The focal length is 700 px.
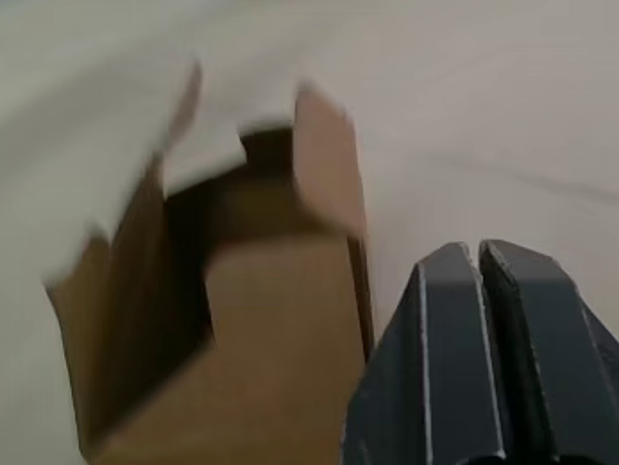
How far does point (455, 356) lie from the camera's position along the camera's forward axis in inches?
2.61

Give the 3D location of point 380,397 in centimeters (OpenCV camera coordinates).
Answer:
(0.7, 1.6, 6.6)

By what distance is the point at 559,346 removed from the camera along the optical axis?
6.6 centimetres

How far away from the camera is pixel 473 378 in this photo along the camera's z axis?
64 millimetres

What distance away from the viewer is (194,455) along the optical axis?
13.9 cm

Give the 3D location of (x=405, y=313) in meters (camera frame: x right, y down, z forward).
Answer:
(0.010, 0.009, 0.074)

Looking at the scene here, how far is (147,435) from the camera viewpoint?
0.14 m

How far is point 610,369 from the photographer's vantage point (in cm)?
6.6

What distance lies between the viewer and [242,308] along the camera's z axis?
137 mm

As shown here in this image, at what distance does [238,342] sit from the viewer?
13.7 cm

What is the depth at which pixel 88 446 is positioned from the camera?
0.462 feet

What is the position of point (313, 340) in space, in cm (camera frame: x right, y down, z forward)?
(0.1, 2.1, 13.4)

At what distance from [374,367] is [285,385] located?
0.07 metres
